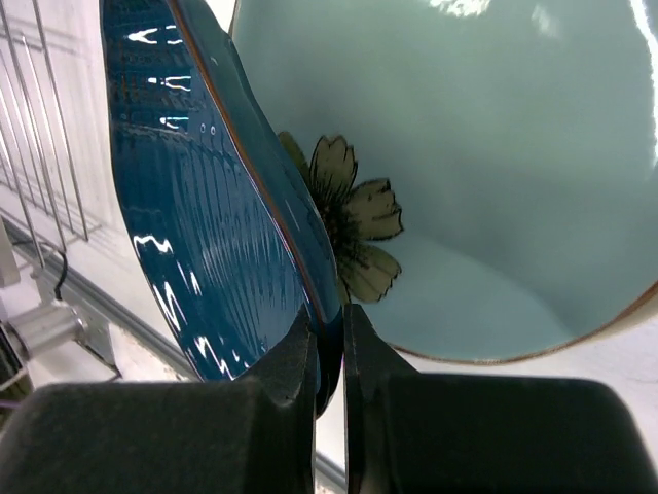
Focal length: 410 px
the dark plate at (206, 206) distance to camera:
19cm.
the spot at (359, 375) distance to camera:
8cm.
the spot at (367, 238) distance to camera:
20cm.
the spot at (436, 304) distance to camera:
19cm.
